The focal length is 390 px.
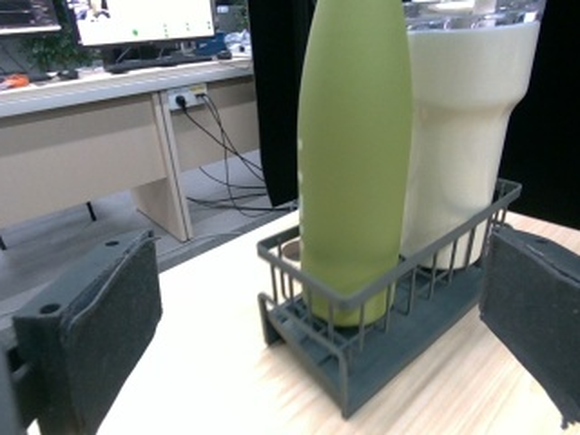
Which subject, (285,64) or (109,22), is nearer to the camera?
(285,64)

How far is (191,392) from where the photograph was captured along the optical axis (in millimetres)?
299

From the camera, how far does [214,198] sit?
7.092 feet

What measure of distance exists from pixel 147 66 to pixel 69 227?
0.958 m

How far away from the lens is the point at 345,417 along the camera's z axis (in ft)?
0.884

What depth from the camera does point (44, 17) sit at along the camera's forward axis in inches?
60.29

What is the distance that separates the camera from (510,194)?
0.338 m

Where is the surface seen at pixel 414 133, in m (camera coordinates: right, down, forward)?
(0.094, -0.064, 0.298)

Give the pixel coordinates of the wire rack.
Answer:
(410, 327)

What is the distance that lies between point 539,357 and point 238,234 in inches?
68.21

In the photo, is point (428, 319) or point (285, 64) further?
point (285, 64)

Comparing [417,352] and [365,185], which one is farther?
[417,352]

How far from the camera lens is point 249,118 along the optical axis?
180.7 centimetres

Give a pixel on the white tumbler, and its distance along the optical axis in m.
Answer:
(463, 116), 0.273 m

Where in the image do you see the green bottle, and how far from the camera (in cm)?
(354, 154), 21.7 cm

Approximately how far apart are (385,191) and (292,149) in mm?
1438

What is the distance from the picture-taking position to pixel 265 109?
1510 millimetres

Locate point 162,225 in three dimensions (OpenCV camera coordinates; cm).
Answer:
(-62.5, 4.0, 192.4)

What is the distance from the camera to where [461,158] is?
0.291m

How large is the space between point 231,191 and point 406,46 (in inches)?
80.32
